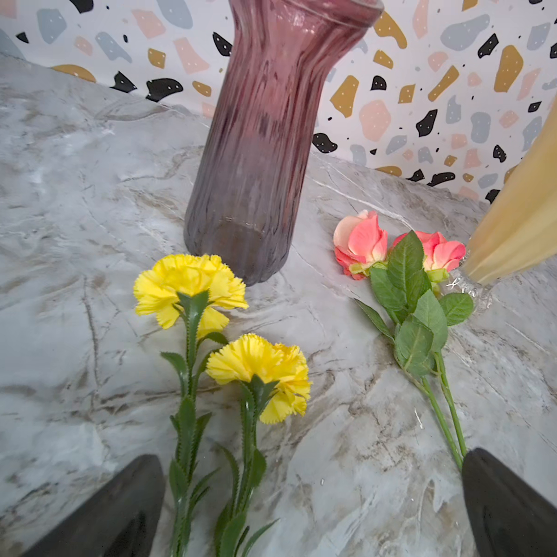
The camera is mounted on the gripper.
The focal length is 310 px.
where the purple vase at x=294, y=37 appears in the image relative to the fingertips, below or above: above
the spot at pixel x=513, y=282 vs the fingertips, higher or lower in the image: higher
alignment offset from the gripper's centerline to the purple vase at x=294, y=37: left: 1 centimeter, up: 13 centimeters
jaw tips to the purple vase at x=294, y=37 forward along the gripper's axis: 15 centimeters
